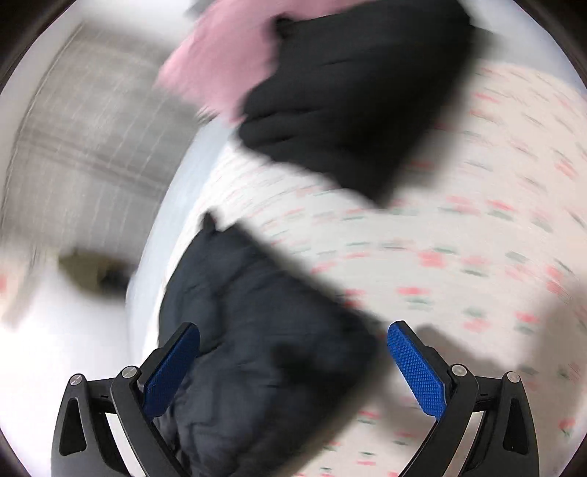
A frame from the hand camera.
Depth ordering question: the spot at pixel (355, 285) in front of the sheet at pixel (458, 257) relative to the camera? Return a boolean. False
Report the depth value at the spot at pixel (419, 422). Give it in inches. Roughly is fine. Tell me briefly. The distance between the lens and the spot at pixel (419, 422) is 4 in.
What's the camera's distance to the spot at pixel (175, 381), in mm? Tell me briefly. From the viewpoint of this photo, the spot at pixel (175, 381) is 75 mm away.
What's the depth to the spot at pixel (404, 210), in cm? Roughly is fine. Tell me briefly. Seen from the camera, the spot at pixel (404, 210) lies at a depth of 15 cm.
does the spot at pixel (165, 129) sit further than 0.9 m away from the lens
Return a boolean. True
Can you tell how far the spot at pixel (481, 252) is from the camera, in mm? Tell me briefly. Relative to the camera, the spot at pixel (481, 252) sits at a depth of 100 mm.
